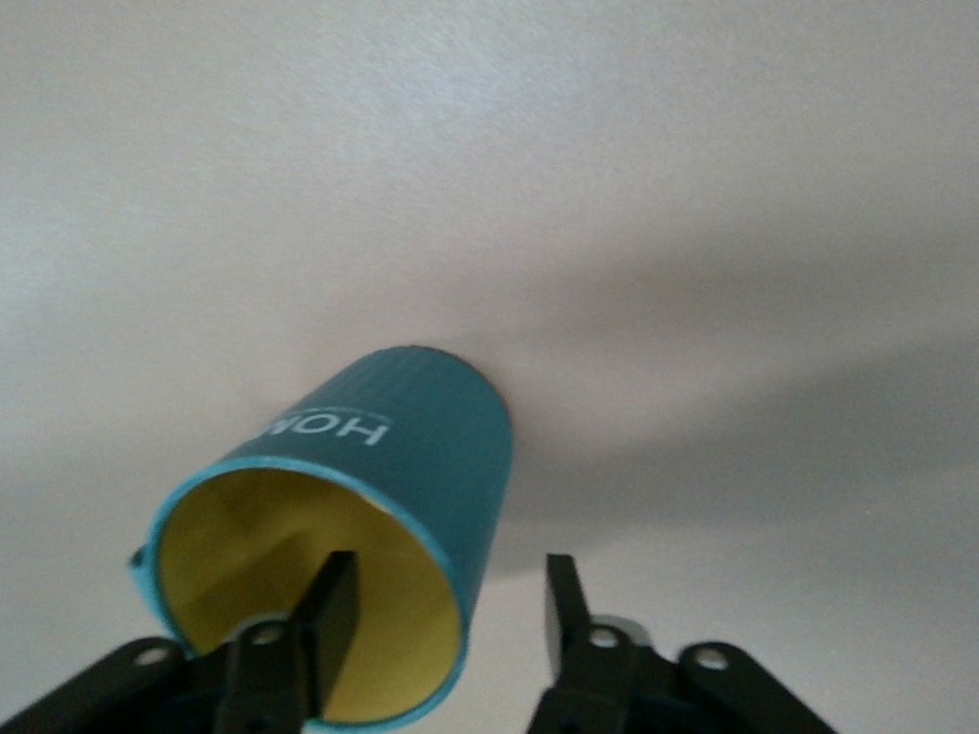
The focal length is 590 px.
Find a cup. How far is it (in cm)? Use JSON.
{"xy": [386, 467], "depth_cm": 14.0}
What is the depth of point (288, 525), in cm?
18.9
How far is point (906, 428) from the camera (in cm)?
19.6
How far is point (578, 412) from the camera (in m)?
0.214
